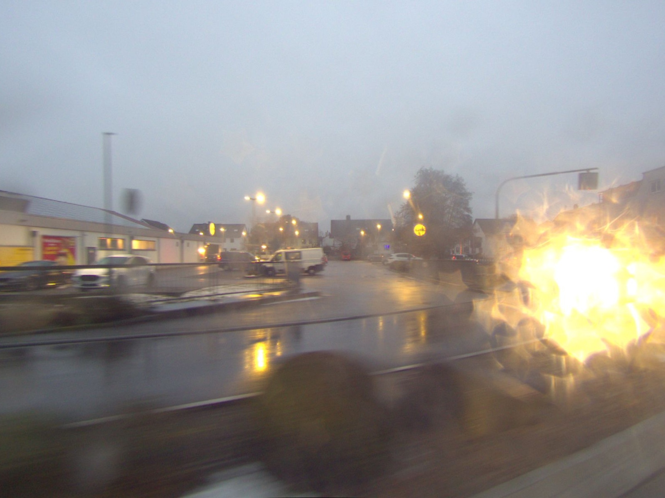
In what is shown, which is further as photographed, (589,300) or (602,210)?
(602,210)

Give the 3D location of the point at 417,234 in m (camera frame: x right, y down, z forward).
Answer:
(8.50, -1.35, 41.45)

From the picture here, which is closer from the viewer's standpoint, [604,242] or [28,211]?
[28,211]

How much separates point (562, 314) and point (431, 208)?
33608 millimetres

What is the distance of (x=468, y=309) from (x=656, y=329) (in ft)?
38.5

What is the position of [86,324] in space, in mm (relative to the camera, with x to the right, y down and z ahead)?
(-4954, 1459, 8049)

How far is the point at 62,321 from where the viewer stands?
25.9ft

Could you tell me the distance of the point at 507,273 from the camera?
84.0 feet

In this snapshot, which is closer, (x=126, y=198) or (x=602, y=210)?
(x=126, y=198)

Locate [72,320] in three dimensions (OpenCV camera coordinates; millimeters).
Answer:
(-5202, 1383, 8008)

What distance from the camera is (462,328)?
8.42m

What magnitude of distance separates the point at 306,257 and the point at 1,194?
2077 cm

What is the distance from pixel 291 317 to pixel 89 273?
11750 millimetres

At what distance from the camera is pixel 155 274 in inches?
384

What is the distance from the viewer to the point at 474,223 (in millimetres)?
24119

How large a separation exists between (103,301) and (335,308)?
5.55 meters

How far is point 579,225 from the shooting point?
69.9 metres

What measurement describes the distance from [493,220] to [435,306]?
13201mm

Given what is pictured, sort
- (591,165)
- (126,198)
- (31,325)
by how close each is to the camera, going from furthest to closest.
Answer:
(591,165) > (126,198) > (31,325)

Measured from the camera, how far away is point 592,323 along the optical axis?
24.9 feet

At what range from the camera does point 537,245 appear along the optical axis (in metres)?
22.9

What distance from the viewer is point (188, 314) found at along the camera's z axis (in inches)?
373

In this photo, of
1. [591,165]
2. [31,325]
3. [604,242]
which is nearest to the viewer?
[31,325]
